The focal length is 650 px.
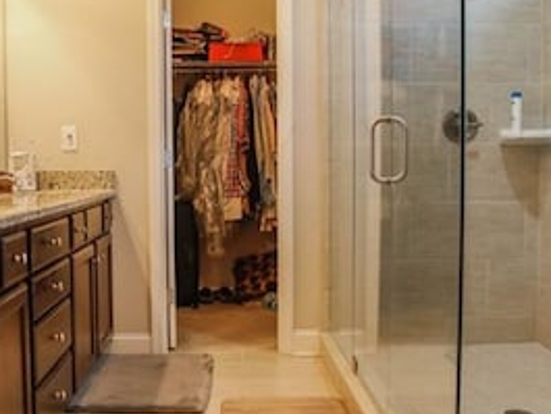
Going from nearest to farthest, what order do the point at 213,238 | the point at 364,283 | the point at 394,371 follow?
the point at 394,371 → the point at 364,283 → the point at 213,238

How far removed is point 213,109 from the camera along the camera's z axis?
13.5ft

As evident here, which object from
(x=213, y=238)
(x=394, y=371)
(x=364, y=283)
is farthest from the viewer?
(x=213, y=238)

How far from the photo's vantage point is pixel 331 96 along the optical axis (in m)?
3.16

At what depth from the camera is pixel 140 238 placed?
3191 millimetres

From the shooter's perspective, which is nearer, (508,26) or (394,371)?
(394,371)

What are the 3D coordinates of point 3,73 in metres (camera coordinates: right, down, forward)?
(-1.35, -0.65, 3.07)

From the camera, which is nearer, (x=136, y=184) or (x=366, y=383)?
(x=366, y=383)

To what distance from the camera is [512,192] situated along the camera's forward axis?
3137mm

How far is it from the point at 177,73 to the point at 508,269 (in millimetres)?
2352

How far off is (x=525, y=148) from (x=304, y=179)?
1.02 metres

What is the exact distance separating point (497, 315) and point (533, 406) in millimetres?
626

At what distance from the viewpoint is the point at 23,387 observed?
177 centimetres

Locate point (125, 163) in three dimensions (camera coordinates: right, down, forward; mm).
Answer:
(-753, -216, 3167)

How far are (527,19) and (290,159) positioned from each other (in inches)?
48.0

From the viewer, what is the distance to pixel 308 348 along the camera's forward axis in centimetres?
325

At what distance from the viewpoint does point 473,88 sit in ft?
9.79

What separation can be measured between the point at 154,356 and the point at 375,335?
114 centimetres

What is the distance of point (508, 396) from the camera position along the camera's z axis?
252 centimetres

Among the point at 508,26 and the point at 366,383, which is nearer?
the point at 366,383

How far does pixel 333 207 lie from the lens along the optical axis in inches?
124

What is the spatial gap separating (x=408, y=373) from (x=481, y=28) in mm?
1614

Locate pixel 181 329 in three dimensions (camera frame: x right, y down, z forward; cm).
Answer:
(-55, 71, 372)
